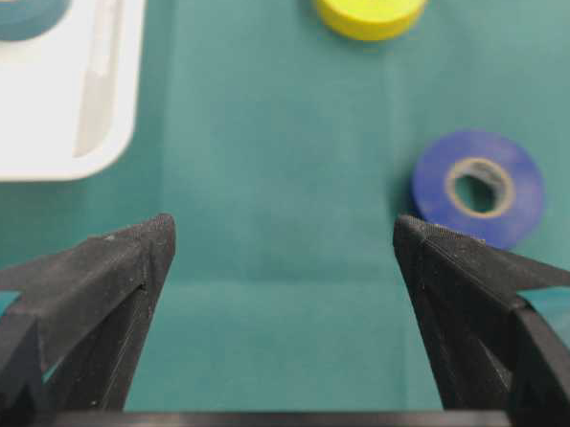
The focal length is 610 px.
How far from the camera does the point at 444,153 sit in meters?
0.350

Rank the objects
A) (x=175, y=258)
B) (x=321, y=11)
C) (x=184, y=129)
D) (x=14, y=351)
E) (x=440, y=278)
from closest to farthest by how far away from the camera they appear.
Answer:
1. (x=14, y=351)
2. (x=440, y=278)
3. (x=175, y=258)
4. (x=184, y=129)
5. (x=321, y=11)

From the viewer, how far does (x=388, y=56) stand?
1.292 ft

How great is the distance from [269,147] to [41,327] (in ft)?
0.926

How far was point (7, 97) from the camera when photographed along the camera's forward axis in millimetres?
364

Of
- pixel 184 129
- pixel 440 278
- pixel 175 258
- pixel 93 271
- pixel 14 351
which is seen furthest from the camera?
pixel 184 129

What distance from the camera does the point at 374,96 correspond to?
38.3 cm

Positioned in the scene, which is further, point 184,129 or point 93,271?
point 184,129

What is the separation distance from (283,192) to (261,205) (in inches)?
0.60

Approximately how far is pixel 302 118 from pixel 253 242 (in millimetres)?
86

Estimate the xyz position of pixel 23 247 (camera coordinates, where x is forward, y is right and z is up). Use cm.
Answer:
(33.4, -14.4, -1.9)

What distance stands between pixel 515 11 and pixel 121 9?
261 mm

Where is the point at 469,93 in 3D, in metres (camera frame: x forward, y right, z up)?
(0.388, 0.118, 0.076)

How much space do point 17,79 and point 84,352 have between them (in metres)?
0.290

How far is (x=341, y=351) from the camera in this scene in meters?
0.326

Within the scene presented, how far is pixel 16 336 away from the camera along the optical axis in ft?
0.288

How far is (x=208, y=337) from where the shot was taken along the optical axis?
0.324 m

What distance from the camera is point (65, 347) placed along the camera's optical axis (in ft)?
0.320

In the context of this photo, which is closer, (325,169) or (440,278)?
(440,278)

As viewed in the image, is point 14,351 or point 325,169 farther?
point 325,169

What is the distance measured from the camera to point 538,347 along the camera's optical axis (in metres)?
0.091

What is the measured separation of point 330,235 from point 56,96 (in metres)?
0.186

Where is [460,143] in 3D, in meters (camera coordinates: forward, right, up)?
(0.353, 0.101, 0.041)
